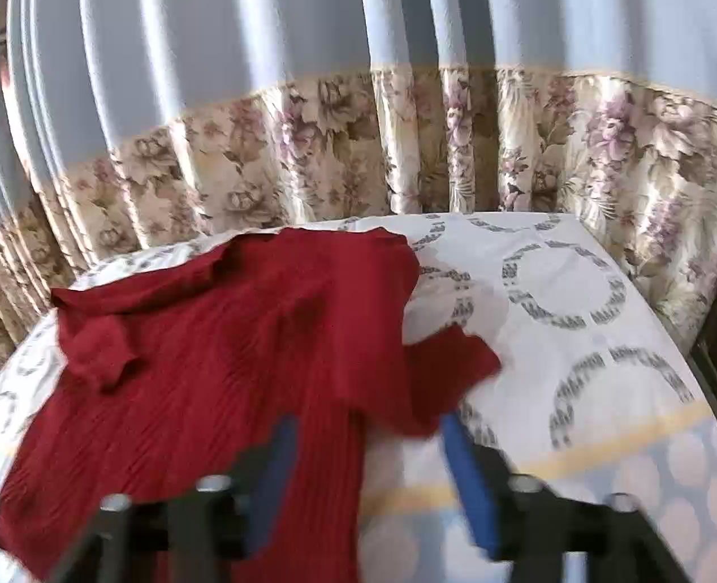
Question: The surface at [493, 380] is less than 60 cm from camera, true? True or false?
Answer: true

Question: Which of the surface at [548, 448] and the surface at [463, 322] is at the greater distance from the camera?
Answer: the surface at [463, 322]

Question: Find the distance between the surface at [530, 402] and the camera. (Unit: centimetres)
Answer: around 23.5 cm

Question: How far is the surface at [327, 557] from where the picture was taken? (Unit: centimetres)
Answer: around 15.7 cm

